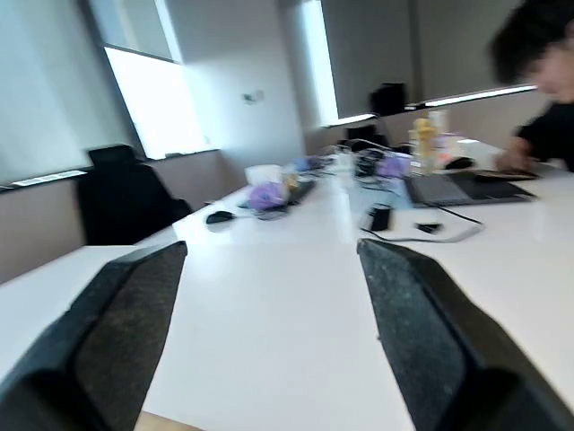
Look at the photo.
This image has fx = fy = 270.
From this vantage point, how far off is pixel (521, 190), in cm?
59.4 centimetres.
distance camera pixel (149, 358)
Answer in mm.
74 millimetres.
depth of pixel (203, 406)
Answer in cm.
25.2 centimetres.
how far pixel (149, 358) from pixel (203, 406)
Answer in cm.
22.2 centimetres.
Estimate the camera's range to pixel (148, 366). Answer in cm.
7.4 centimetres.
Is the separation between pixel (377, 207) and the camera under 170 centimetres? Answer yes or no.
Yes.
